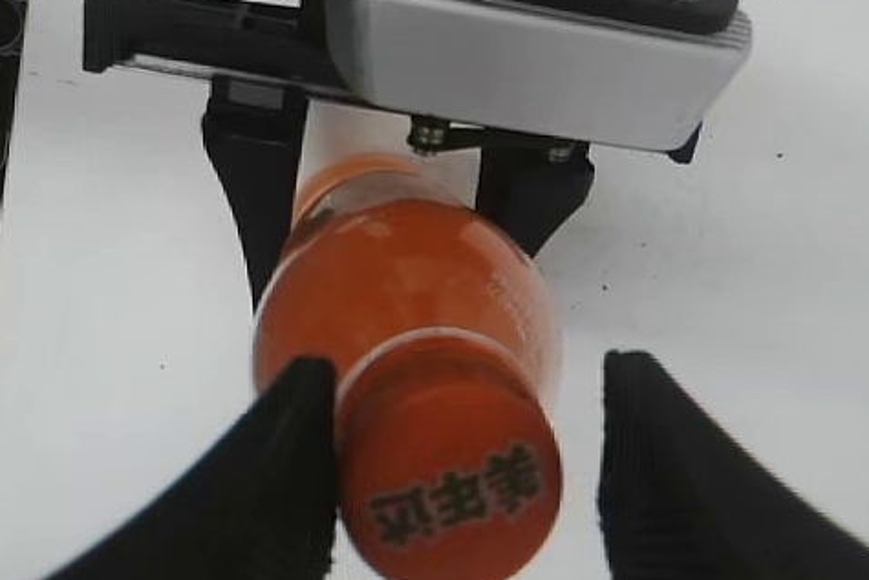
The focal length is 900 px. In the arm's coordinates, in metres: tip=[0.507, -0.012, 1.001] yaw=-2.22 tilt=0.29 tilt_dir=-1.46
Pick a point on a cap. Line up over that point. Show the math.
Cap: at (449, 489)
Spot straight below the gripper: (477, 422)
Error right in the picture: about -0.006 m
Error up in the picture: about -0.004 m
Picture right, in the arm's axes = (cos(yaw), sin(yaw)) = (cos(-2.22), sin(-2.22)) = (-0.605, -0.797)
Picture up, in the arm's axes = (-sin(yaw), cos(yaw)) = (0.797, -0.605)
Move = error right * picture right + error up * picture up = -0.006 * (-0.605, -0.797) + (-0.004) * (0.797, -0.605) = (0.000, 0.007) m
Target = tip + move = (0.507, -0.012) + (0.000, 0.007) = (0.507, -0.005) m
Distance to move = sqrt(0.000^2 + 0.007^2) = 0.007 m
Lined up to begin with (within 0.02 m)? 0.007 < 0.02, so yes
